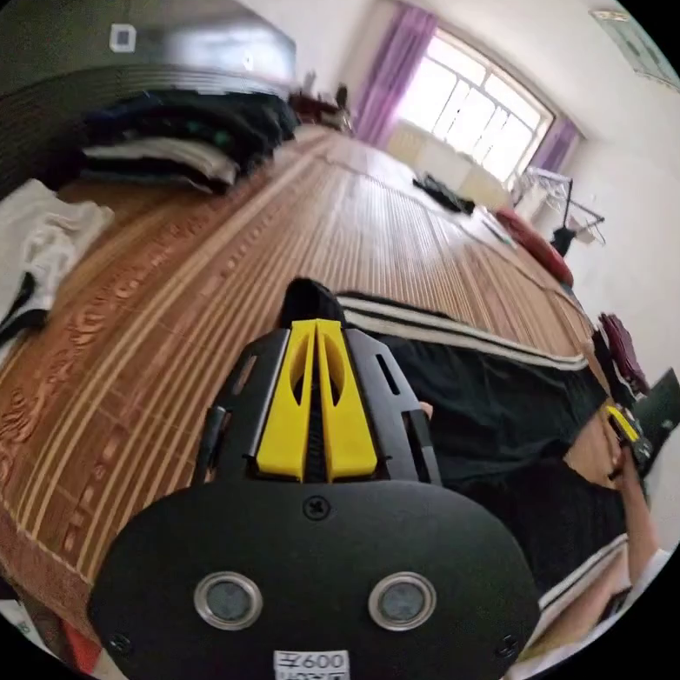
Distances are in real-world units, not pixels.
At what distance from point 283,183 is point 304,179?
11.3 cm

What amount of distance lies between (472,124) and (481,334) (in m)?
5.715

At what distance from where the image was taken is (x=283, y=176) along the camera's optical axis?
2.205 ft

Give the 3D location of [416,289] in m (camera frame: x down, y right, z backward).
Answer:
(-0.122, 0.191, -0.585)

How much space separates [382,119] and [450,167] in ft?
5.627

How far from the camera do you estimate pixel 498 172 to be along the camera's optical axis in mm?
4045

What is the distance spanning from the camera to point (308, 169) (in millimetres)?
792

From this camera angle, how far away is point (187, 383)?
0.250 meters

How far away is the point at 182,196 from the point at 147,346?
41.9 centimetres

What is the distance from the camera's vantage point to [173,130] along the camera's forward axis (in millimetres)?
329

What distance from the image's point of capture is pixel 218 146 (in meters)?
0.366

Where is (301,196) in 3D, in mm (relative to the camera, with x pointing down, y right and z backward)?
(-414, -105, -629)

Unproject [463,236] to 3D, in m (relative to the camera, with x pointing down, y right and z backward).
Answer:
(-0.490, 0.610, -1.058)

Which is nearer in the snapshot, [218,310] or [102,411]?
[102,411]

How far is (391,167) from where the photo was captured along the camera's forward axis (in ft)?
4.688

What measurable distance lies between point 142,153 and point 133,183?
0.280 feet

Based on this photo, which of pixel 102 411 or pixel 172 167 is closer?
pixel 102 411

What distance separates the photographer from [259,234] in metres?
0.459

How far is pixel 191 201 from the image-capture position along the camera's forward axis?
446 mm

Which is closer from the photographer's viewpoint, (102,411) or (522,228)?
(102,411)

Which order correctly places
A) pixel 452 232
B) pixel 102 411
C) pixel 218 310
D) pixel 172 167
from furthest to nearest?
pixel 452 232, pixel 172 167, pixel 218 310, pixel 102 411

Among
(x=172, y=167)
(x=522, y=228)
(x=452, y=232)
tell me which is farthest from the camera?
(x=522, y=228)

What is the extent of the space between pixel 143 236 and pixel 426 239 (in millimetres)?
844
